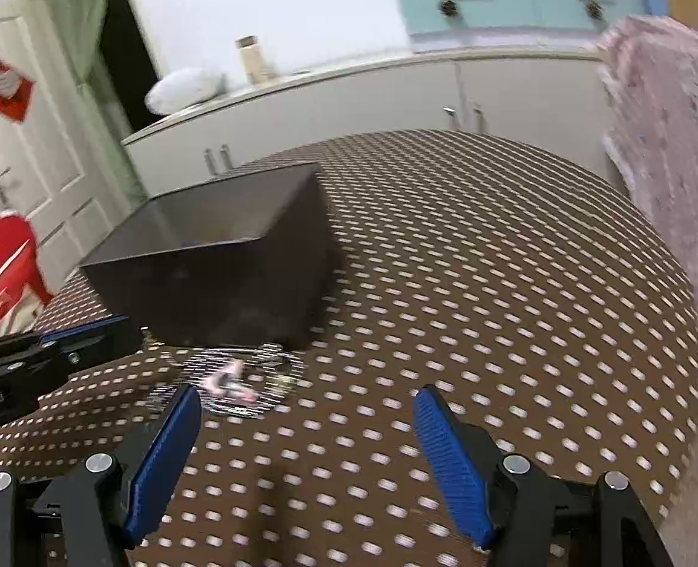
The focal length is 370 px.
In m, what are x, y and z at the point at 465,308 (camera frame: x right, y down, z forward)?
(0.061, 0.013, 0.189)

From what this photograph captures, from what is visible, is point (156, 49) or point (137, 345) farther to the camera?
point (156, 49)

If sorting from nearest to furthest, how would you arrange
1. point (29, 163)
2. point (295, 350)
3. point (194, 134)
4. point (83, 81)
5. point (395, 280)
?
point (295, 350) → point (395, 280) → point (194, 134) → point (29, 163) → point (83, 81)

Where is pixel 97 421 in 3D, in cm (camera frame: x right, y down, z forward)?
(-14.5, 8.1, 17.2)

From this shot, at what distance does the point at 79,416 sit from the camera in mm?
177

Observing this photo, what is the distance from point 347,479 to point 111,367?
17.9 cm

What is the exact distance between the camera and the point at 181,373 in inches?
7.64

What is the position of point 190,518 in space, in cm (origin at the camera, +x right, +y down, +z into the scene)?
(-6.3, 9.8, 12.3)

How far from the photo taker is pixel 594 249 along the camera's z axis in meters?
0.20

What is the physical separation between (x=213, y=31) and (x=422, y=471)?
1.69 meters

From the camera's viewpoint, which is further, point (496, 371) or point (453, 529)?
point (496, 371)

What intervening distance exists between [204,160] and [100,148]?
4.554ft

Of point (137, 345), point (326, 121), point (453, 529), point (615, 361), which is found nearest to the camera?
point (453, 529)

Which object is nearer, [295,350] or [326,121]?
[295,350]

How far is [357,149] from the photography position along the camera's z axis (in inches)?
17.43

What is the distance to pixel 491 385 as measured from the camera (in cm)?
15.0

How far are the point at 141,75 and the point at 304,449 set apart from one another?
7.977 feet

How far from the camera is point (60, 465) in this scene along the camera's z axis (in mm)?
148

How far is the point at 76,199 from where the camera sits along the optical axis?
5.486 feet

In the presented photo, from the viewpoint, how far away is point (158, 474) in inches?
2.81

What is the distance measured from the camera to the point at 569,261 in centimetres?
19.6

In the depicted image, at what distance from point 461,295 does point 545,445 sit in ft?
0.31

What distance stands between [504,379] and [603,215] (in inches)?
6.48
